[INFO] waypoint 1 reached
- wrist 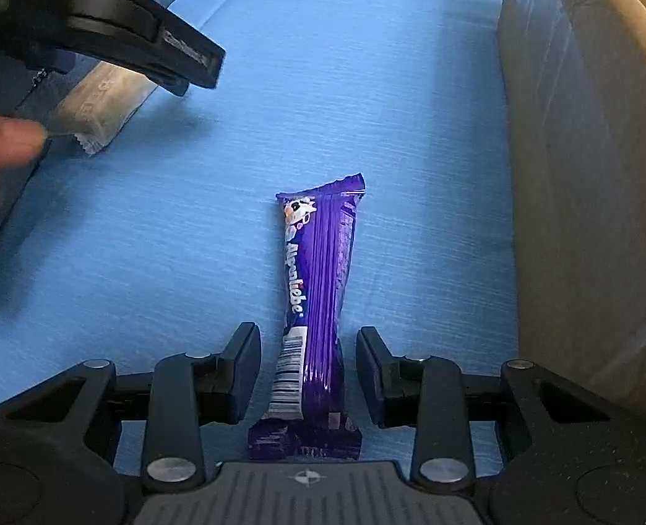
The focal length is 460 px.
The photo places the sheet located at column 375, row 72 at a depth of 279 mm.
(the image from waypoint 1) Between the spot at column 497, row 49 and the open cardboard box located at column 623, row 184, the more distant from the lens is the spot at column 497, row 49.
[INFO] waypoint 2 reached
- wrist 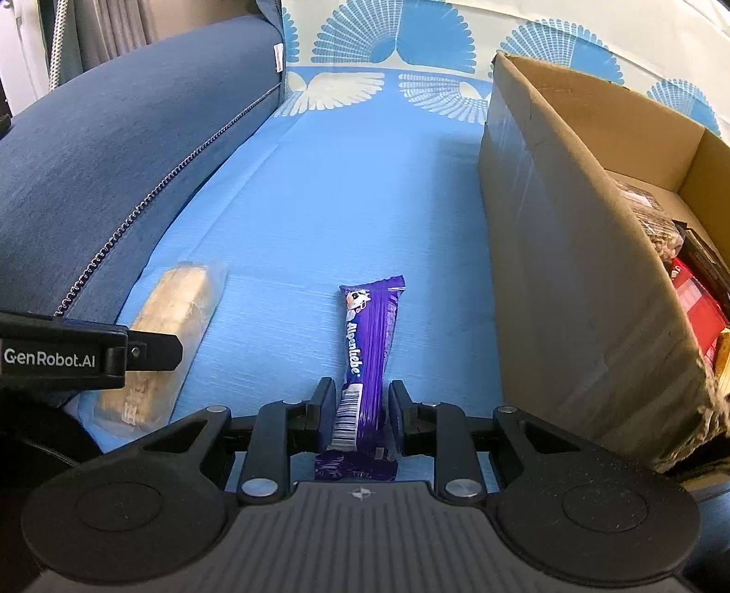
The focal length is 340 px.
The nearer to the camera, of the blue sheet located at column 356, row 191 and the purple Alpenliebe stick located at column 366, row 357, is the purple Alpenliebe stick.
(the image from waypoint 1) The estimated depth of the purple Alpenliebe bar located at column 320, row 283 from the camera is 151 mm.
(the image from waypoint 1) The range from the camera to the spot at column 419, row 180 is 228 mm.
